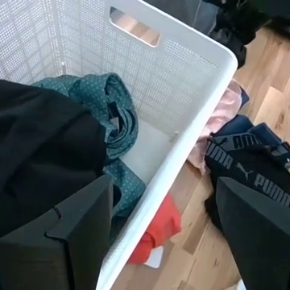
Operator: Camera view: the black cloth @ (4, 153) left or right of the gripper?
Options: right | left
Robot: left
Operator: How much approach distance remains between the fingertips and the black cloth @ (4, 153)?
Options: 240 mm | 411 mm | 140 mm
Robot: 140 mm
